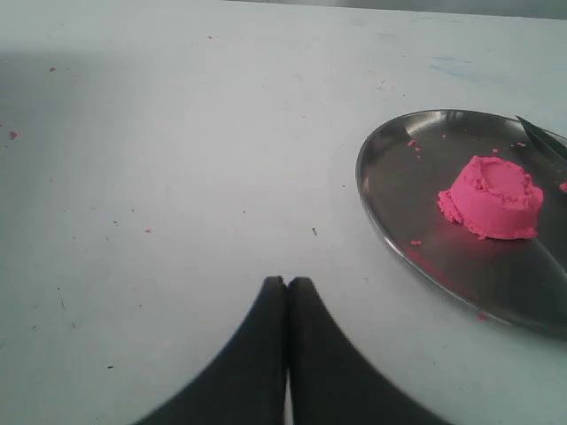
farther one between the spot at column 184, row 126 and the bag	not found
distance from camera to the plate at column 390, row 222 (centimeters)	32.5
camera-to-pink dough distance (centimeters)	31.3
